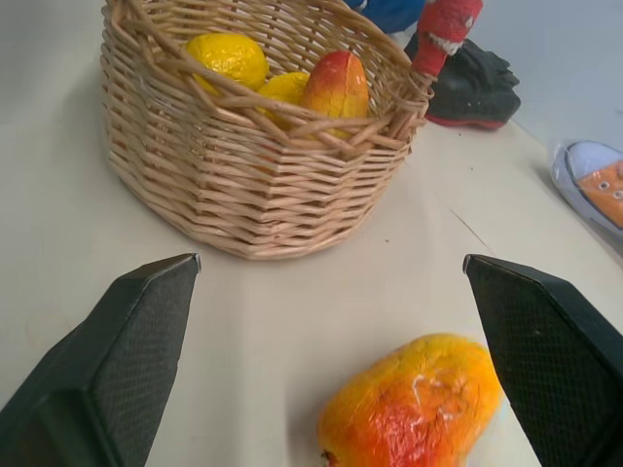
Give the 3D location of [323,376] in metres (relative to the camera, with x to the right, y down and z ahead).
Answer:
(0.008, 0.073, 0.194)

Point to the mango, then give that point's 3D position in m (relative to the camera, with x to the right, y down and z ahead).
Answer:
[415,403], at (0.046, 0.073, 0.163)

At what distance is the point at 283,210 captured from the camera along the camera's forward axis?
209 millimetres

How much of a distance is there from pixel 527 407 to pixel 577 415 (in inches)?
0.52

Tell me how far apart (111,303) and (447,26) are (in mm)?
178

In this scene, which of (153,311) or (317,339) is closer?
(153,311)

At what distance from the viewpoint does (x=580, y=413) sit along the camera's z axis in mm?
61

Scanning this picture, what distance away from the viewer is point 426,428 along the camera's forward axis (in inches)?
6.24

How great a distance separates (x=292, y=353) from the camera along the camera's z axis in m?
0.20

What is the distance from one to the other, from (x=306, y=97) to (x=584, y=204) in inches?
17.07

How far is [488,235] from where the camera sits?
13.95 inches

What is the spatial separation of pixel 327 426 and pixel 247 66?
0.830 feet

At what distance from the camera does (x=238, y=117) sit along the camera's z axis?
16.8 centimetres

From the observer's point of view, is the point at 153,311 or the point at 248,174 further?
the point at 248,174

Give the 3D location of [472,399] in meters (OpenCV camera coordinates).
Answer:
(0.077, 0.078, 0.178)

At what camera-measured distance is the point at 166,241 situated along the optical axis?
0.21 metres

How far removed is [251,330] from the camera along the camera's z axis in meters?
0.20

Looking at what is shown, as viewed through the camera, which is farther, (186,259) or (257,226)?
(257,226)
